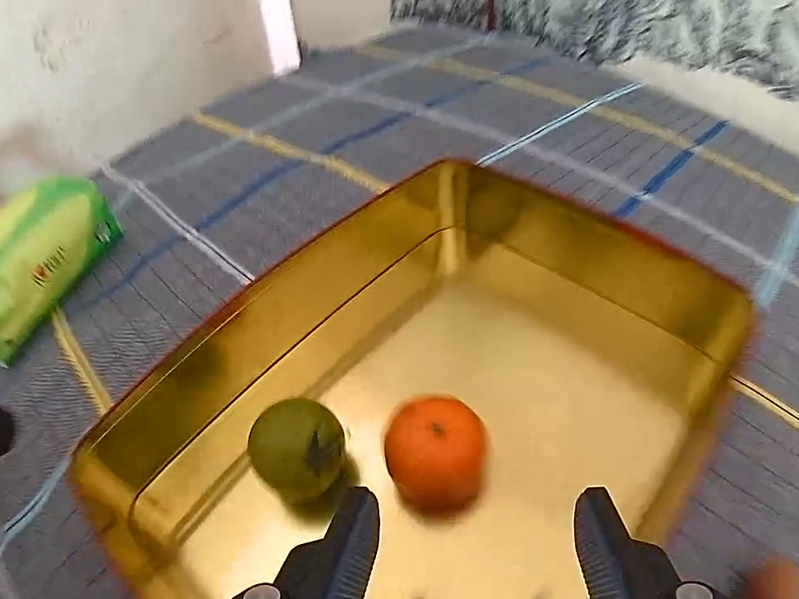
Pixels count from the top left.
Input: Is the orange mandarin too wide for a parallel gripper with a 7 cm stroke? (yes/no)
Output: No.
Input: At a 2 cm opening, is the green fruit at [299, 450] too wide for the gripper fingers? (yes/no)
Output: Yes.
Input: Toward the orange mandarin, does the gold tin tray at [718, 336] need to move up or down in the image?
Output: down
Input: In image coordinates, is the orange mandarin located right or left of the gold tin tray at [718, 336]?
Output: left
